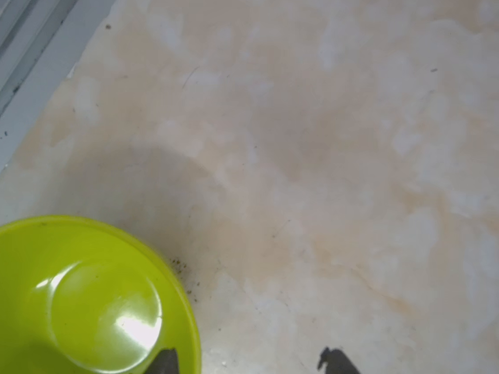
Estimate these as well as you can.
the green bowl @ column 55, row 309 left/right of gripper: left
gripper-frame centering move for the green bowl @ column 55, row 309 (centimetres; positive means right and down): (-10.3, 4.2)
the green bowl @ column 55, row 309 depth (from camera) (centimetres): 16.4
